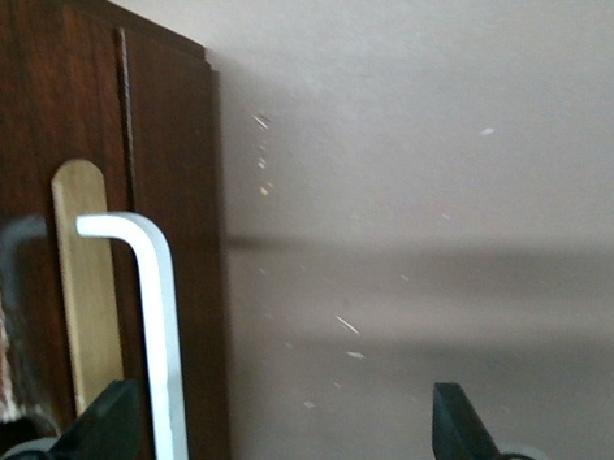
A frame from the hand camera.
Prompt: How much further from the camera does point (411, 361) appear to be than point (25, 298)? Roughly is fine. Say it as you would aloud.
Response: Seventeen centimetres

